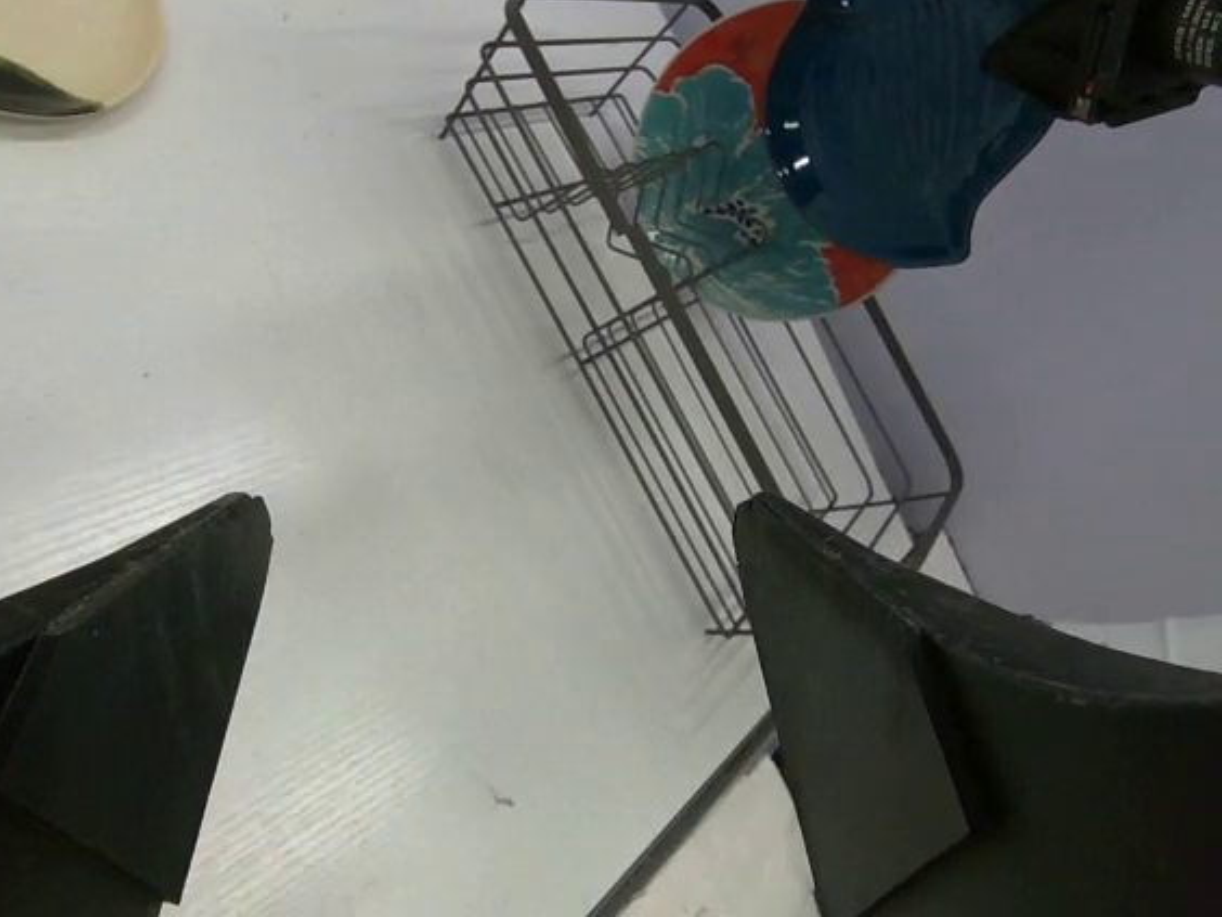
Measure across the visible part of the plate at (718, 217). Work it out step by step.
Actual size ≈ 20.7 cm
Edge pixels: (695, 39), (791, 320)
Size in the image = sqrt((791 - 695)^2 + (320 - 39)^2) = 297 px
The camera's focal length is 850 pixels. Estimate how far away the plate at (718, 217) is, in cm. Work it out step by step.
Distance = focal length * actual size / size in the image = 850 * 20.7 / 297 = 59.2 cm
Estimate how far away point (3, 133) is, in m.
0.346
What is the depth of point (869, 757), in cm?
9.0
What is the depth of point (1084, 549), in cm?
75.6
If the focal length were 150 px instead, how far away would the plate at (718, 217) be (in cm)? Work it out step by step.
Distance = focal length * actual size / size in the image = 150 * 20.7 / 297 = 10.5 cm
